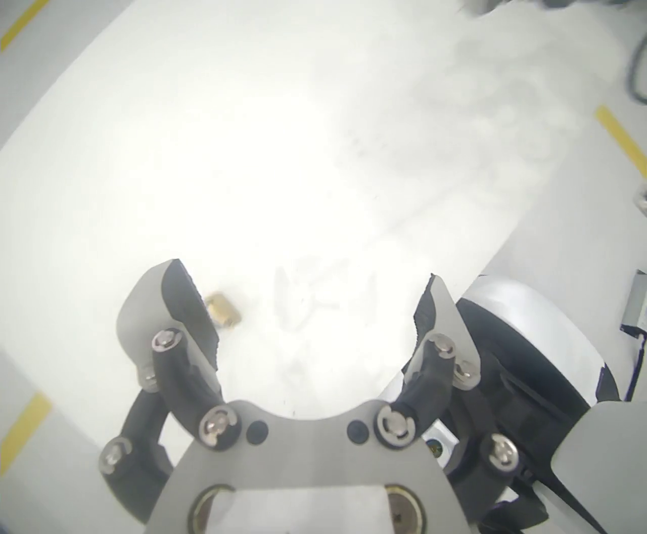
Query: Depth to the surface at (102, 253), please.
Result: Approximately 29.1 cm.
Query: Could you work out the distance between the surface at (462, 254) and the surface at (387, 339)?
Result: Approximately 14.5 cm.
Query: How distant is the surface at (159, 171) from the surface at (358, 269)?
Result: Approximately 27.7 cm.
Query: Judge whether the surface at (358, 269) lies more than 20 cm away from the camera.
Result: Yes.
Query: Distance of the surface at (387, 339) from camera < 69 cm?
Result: Yes.
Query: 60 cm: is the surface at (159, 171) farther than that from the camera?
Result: No.
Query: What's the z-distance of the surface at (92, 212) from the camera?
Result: Approximately 29.1 cm.
